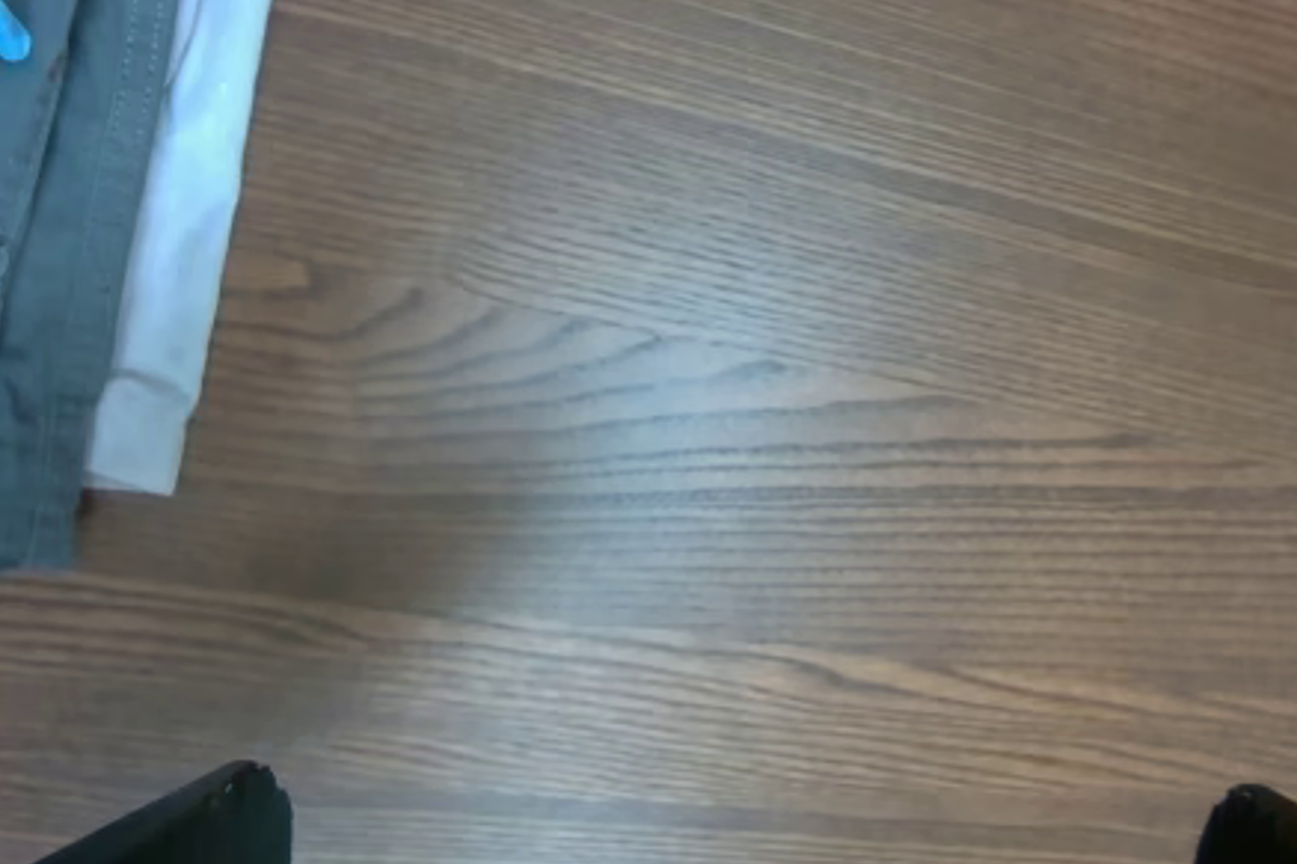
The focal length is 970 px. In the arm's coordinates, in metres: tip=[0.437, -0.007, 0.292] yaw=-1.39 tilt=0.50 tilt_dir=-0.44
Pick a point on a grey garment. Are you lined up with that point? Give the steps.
Grey garment: pixel (7, 529)
Where the gripper would land: (516, 519)
Offset right in the image ≈ -0.156 m
Offset up in the image ≈ 0.003 m
Image right, in the arm's axes = (cos(yaw), sin(yaw)) = (cos(-1.39), sin(-1.39)) = (0.180, -0.984)
Image up, in the arm's axes = (-sin(yaw), cos(yaw)) = (0.984, 0.180)
Move = offset right × image right + offset up × image up = -0.156 × (0.180, -0.984) + 0.003 × (0.984, 0.180) = (-0.025, 0.154) m
Target = tip + move = (0.437, -0.007) + (-0.025, 0.154) = (0.412, 0.147) m
Length of the move = √((-0.025)² + 0.154²) = 0.156 m
Lined up (within 0.02 m)? 0.156 ≥ 0.02, so no
